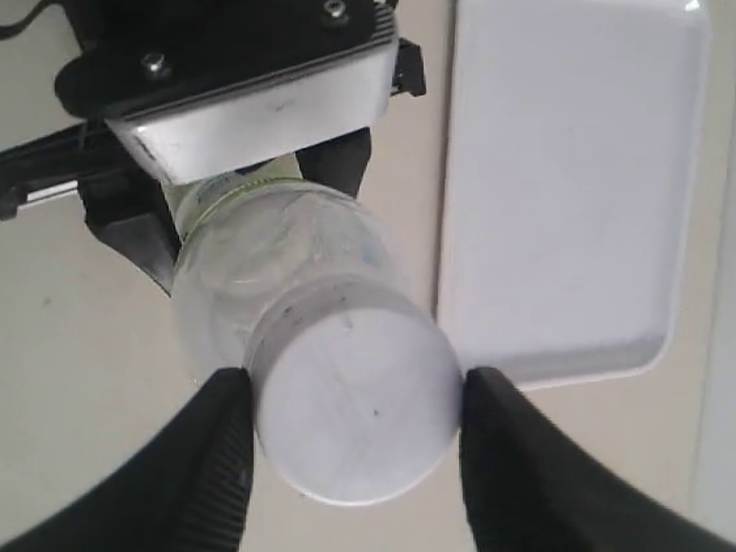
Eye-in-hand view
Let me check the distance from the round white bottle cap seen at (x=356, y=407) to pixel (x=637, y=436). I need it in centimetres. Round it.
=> Close to 46 cm.
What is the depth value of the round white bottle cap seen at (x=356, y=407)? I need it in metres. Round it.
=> Estimated at 0.10 m.
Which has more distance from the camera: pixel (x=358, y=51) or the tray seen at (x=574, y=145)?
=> the tray seen at (x=574, y=145)
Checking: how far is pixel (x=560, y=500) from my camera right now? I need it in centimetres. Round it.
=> Somewhere near 7 cm.
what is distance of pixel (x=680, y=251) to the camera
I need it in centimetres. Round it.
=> 47 cm, roughly.
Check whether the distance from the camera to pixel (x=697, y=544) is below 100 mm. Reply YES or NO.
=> YES
